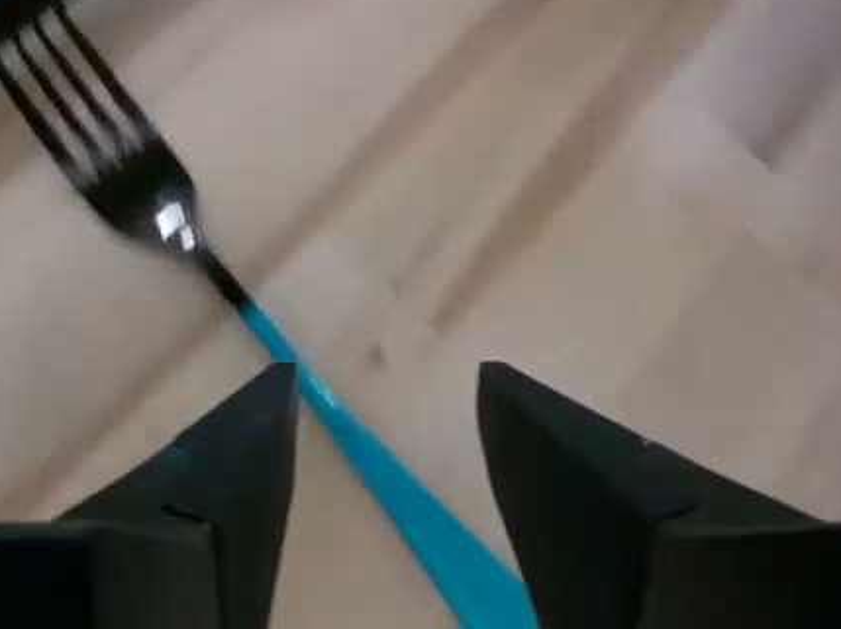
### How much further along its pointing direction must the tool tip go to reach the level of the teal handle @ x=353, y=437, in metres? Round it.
About 0.03 metres.

